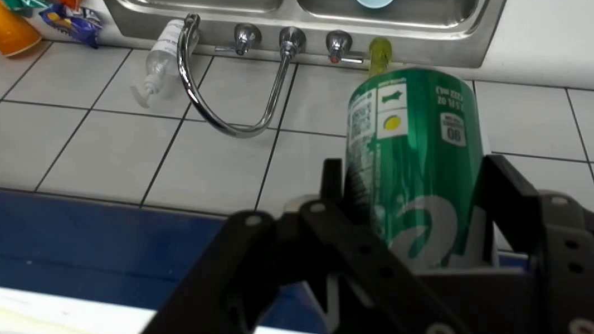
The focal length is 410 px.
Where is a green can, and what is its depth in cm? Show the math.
Location: (419, 162)
Endpoints: (346, 175), (481, 164)
Size in the image = √((481 − 346)² + (175 − 164)²) = 135 px
True size ≈ 5.0 cm
Distance = focal length × true size ÷ size in the image = 410 × 5.0 ÷ 135 = 15.2 cm
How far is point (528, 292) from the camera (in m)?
0.089
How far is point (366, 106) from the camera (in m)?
0.161
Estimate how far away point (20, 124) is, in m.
0.831
